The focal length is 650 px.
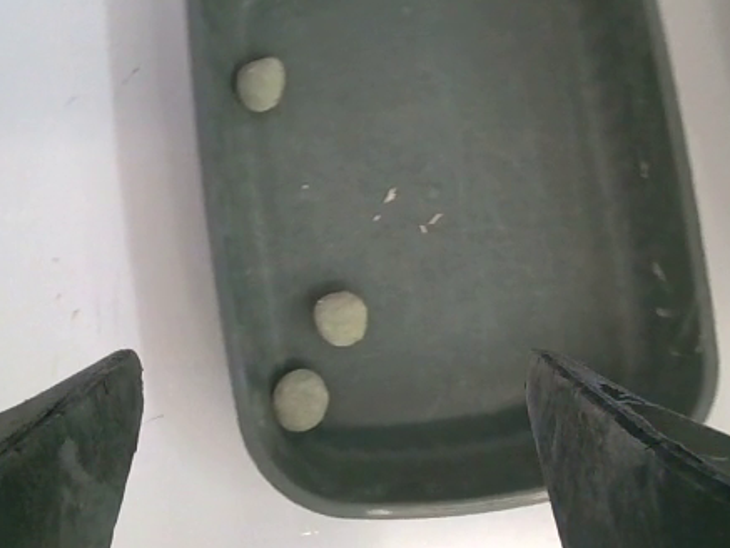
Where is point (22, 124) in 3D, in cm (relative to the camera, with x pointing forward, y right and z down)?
(39.9, -21.5, -9.4)

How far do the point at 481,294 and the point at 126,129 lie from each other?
244 millimetres

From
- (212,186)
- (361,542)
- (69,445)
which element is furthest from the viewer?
(361,542)

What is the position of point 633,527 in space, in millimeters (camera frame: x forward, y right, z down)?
(98, 40, 38)

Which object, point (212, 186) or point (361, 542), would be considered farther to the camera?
point (361, 542)

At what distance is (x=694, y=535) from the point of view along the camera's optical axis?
81mm

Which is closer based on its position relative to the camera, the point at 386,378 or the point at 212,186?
the point at 212,186

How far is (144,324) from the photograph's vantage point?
1.284 feet

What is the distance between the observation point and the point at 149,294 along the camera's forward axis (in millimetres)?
393

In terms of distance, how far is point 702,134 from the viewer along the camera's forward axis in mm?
422

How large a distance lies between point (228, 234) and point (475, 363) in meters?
0.168

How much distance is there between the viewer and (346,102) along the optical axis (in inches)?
16.10

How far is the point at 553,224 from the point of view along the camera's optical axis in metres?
0.409

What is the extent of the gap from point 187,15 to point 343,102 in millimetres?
107

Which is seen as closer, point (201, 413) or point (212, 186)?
point (212, 186)

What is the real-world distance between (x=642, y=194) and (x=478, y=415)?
0.532 ft

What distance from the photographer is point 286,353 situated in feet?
1.281

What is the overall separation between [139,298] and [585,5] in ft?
1.086

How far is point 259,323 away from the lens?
0.384m

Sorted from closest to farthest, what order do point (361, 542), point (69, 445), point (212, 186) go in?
point (69, 445) < point (212, 186) < point (361, 542)

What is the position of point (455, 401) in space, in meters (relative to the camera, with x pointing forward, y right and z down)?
(0.395, 0.054, 0.077)

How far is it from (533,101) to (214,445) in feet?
0.955

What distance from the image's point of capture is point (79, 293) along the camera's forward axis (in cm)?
39.1
